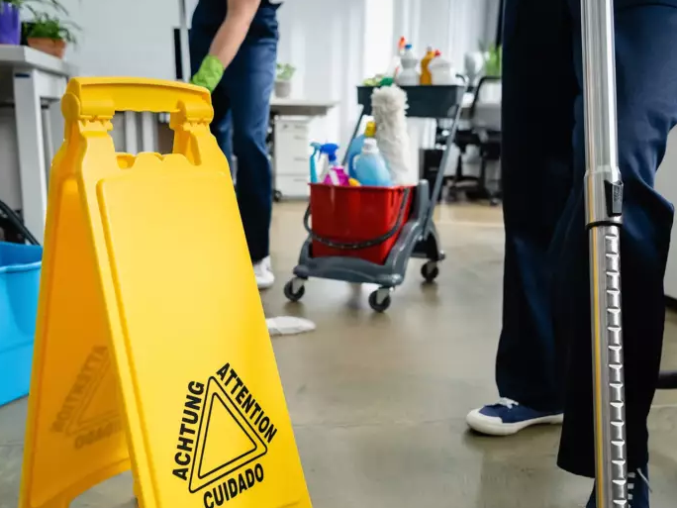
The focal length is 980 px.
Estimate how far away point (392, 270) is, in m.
2.992
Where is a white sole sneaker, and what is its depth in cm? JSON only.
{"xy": [504, 428], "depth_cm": 199.7}
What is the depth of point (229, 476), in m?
1.446
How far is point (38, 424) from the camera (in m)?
1.494
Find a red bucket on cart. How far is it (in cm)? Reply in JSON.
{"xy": [355, 221], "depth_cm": 305.1}
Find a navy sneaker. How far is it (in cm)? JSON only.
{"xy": [508, 418], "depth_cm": 201.1}
